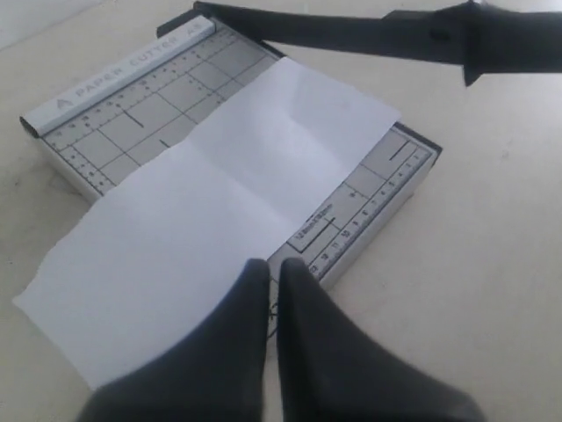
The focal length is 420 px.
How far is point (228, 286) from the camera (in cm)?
23.2
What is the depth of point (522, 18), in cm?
21.1
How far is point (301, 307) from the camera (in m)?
0.088
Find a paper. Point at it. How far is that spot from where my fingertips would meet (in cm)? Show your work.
Where the fingertips would meet: pixel (273, 290), depth ≈ 12.1 cm
Paper: pixel (161, 248), depth ≈ 24.3 cm
Ahead = object depth - fingertip depth = 24.3 - 12.1 = 12.2 cm
Right of the fingertips ≈ -6.5 cm
Down from the fingertips ≈ 0.4 cm
Straight-line distance = √(ahead² + right² + down²) = √(12.2² + (-6.5)² + 0.4²) = 13.8 cm
